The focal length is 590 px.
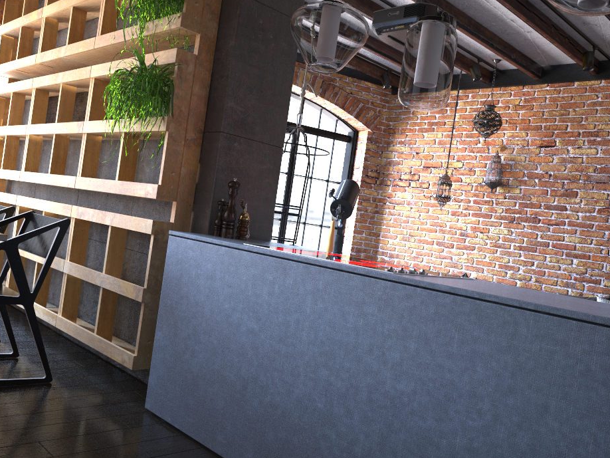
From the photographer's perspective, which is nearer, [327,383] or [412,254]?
[327,383]

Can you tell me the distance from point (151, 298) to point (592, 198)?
3.95 meters

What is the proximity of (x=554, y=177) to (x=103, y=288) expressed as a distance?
13.3 feet

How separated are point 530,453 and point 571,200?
167 inches

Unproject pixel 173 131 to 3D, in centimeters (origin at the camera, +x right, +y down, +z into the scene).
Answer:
(-63, -47, 285)

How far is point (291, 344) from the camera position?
6.81 feet

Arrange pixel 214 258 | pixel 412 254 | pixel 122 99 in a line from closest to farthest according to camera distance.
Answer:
pixel 214 258 → pixel 122 99 → pixel 412 254

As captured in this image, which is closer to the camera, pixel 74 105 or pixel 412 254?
pixel 74 105

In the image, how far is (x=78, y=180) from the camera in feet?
11.4

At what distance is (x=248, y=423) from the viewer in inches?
86.4

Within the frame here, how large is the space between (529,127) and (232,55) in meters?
3.64

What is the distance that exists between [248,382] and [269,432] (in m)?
0.21

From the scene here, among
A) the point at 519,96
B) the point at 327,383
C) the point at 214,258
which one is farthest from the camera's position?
the point at 519,96

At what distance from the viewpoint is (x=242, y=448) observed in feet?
7.24

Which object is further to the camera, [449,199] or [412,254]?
[412,254]

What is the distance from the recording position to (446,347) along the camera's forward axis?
1.64 metres

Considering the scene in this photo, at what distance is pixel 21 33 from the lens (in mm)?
4495

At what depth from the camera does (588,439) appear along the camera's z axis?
135cm

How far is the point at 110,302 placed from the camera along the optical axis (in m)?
3.19

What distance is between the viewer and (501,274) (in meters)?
5.59

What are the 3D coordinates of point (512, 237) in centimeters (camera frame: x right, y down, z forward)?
(196, 8, 555)

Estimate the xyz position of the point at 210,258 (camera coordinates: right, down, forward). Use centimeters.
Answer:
(-40, 12, 247)

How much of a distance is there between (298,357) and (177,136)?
1354mm
